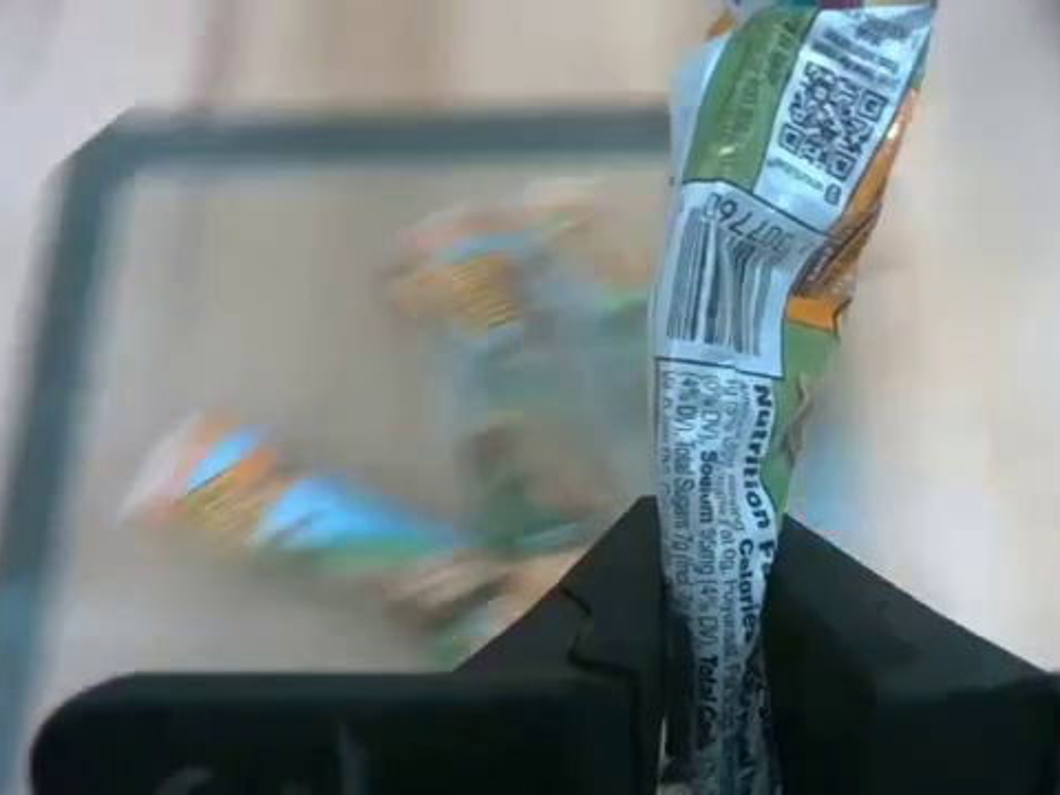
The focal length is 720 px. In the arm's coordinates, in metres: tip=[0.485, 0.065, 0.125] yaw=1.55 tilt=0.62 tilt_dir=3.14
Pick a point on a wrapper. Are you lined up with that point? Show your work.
Wrapper: pixel (793, 91)
Going straight down, the gripper lands at: (701, 525)
Error right in the picture ≈ 0.007 m
Error up in the picture ≈ 0.041 m
Picture right, in the arm's axes = (cos(yaw), sin(yaw)) = (cos(1.55), sin(1.55)) = (0.021, 1.000)
Picture up, in the arm's axes = (-sin(yaw), cos(yaw)) = (-1.000, 0.021)
Move = error right * picture right + error up * picture up = 0.007 * (0.021, 1.000) + 0.041 * (-1.000, 0.021) = (-0.041, 0.008) m
Target = tip + move = (0.485, 0.065) + (-0.041, 0.008) = (0.444, 0.073) m
Length of the move = sqrt((-0.041)^2 + 0.008^2) = 0.042 m
Lined up (within 0.02 m)? 0.042 >= 0.02, so no
